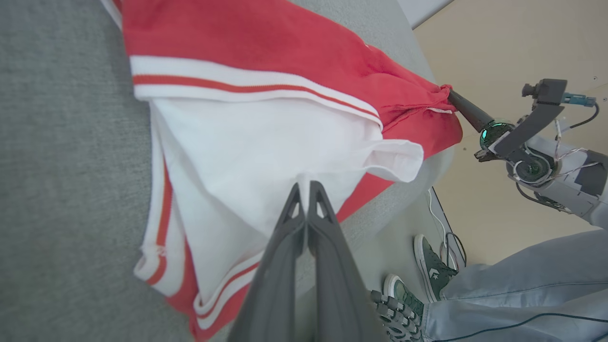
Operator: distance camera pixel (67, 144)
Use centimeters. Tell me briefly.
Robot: Pixel (67, 144) sits 8.1 cm from the camera.
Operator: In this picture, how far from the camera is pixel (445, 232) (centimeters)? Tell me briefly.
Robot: Pixel (445, 232) appears at a camera distance of 107.1 cm.
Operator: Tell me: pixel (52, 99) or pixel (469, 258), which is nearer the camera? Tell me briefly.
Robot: Of pixel (52, 99) and pixel (469, 258), the camera is closer to pixel (52, 99).
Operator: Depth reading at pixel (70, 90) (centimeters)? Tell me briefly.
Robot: Pixel (70, 90) is at a depth of 8.4 cm.
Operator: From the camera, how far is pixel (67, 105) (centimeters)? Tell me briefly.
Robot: In camera coordinates, pixel (67, 105) has a depth of 8.3 cm.
